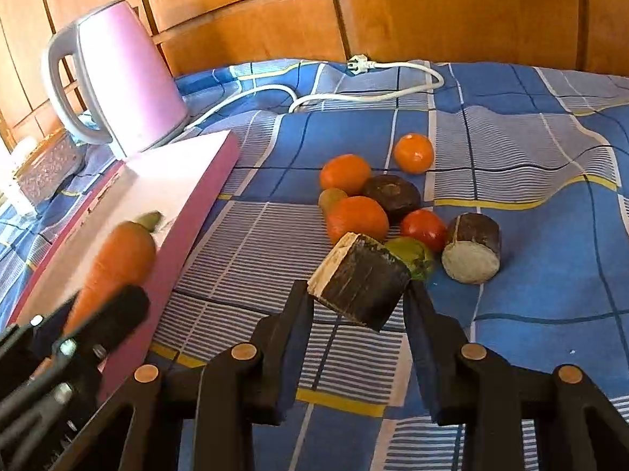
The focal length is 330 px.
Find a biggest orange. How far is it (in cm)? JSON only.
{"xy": [354, 214], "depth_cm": 21.0}
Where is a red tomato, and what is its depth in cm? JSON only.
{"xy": [422, 224], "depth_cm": 20.5}
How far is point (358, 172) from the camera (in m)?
0.256
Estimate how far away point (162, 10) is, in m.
0.487
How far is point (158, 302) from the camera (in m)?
0.193
